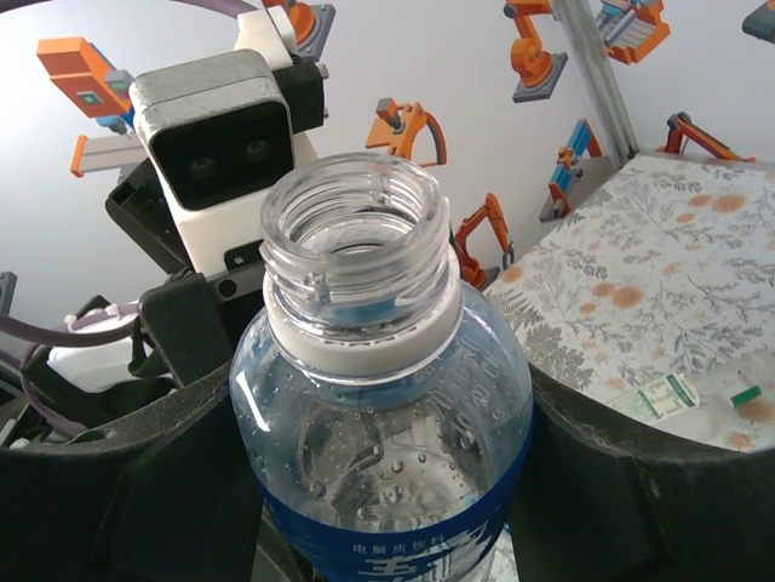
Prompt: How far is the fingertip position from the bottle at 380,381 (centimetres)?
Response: The separation between the fingertips and the bottle at 380,381 measures 6.7 cm.

